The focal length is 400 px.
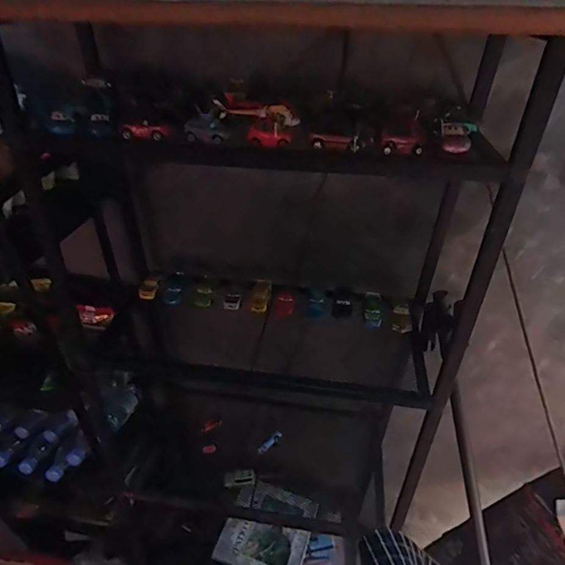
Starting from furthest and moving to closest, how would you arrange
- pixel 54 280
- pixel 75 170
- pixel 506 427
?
pixel 506 427 > pixel 54 280 > pixel 75 170

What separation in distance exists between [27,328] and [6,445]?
29.5 centimetres

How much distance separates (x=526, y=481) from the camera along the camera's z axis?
108.4 cm

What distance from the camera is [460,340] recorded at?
52.2 cm

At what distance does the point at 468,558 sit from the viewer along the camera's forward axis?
3.699 feet

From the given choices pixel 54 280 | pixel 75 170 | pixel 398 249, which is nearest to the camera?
pixel 75 170

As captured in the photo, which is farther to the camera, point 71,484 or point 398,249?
point 71,484

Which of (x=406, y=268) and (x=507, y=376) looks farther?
(x=507, y=376)

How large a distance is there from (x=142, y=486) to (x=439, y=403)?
2.833 feet

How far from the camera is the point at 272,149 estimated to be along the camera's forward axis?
17.95 inches

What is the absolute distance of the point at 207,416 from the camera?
1.122m

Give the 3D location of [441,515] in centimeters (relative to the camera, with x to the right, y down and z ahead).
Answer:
(52.0, 76.2, 130.9)

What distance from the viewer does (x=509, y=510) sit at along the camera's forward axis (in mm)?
1097

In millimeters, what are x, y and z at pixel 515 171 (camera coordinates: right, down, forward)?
(240, -115, 412)

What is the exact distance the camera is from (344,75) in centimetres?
58.5

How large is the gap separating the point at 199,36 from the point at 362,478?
44.25 inches

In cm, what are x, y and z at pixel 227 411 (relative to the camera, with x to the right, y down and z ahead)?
(-15.4, 36.1, 111.8)

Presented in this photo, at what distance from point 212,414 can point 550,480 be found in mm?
919

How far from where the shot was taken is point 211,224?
82.3 cm

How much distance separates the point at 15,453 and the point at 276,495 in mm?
702

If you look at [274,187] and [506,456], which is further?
[506,456]

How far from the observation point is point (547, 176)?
64.1cm

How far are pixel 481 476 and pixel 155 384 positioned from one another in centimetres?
93.6
